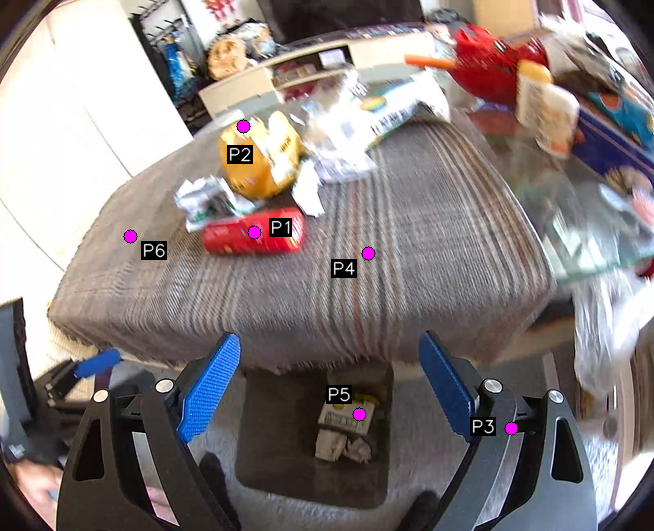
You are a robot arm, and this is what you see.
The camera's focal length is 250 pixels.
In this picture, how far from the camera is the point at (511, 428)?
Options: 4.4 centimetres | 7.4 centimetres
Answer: 4.4 centimetres
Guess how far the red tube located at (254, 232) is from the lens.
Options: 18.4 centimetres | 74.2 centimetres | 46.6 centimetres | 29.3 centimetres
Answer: 18.4 centimetres
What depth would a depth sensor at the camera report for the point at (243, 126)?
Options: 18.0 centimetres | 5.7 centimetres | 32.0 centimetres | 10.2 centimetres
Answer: 18.0 centimetres
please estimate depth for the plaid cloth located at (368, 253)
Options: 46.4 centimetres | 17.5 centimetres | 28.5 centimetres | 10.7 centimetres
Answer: 17.5 centimetres
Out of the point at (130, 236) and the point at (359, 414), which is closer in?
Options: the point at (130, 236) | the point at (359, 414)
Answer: the point at (130, 236)
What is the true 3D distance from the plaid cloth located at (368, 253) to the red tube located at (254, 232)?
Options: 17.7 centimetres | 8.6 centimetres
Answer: 8.6 centimetres
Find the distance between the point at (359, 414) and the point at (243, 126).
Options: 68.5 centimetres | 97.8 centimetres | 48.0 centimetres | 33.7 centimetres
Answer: 48.0 centimetres
